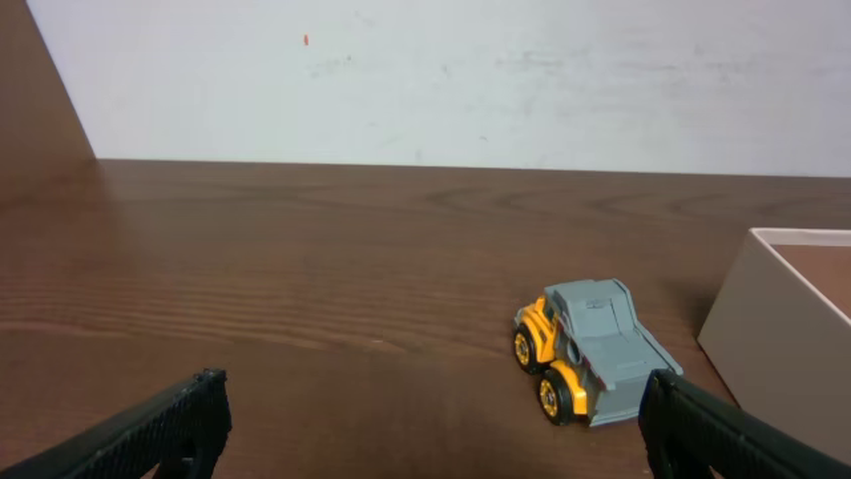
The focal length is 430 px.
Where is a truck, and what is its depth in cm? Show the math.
Location: (583, 341)
Opposite edges: (544, 289), (630, 416)
Span in pixels = √((630 - 544)² + (416 - 289)²) = 153 px
Actual span ≈ 8.8 cm
Distance = focal length · actual span / span in pixels = 430 · 8.8 / 153 = 24.7 cm
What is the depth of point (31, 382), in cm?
30.4
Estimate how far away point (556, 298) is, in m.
0.268
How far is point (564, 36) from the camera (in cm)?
51.5
